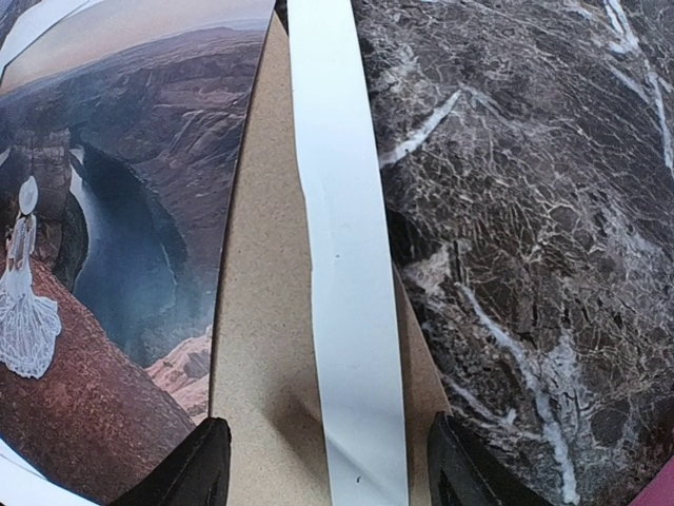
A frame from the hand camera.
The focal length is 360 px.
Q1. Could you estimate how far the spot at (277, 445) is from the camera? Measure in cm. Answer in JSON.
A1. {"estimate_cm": 10.8}

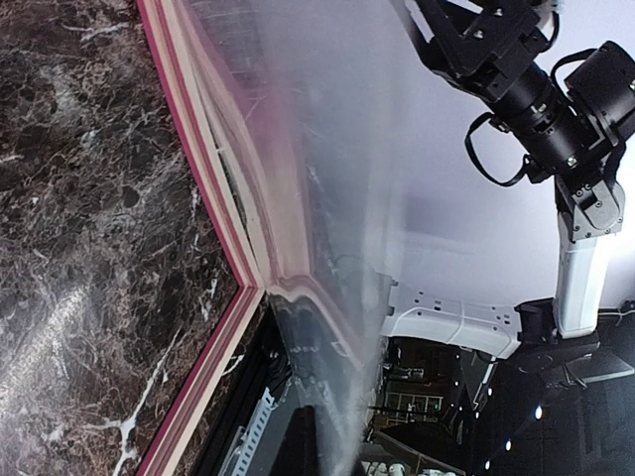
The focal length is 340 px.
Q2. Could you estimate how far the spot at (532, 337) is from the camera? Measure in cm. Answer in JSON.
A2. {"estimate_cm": 37.4}

